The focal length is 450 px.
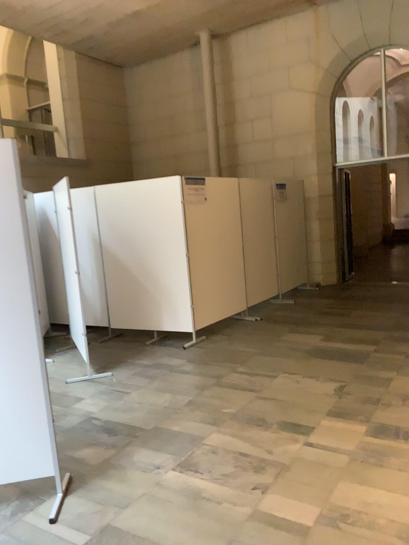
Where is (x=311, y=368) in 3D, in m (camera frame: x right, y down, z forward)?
(0.96, 0.89, 4.12)

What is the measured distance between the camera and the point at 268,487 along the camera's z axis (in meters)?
2.42

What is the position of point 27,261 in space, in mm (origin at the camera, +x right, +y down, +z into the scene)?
(-917, -47, 2340)

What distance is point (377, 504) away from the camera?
7.31 ft

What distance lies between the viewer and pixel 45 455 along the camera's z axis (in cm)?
248

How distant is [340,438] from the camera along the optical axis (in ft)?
9.39

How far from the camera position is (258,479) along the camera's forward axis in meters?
2.50

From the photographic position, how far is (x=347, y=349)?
455cm

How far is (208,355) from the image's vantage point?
479 cm

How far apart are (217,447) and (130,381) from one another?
1.54 m

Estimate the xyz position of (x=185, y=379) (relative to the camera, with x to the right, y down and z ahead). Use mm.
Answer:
(-183, 989, 4145)

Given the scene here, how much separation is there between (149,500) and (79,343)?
213 centimetres

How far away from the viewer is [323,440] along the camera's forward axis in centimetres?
285

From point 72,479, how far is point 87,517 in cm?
38

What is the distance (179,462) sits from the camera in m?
2.73

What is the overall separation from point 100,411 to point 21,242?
177 centimetres
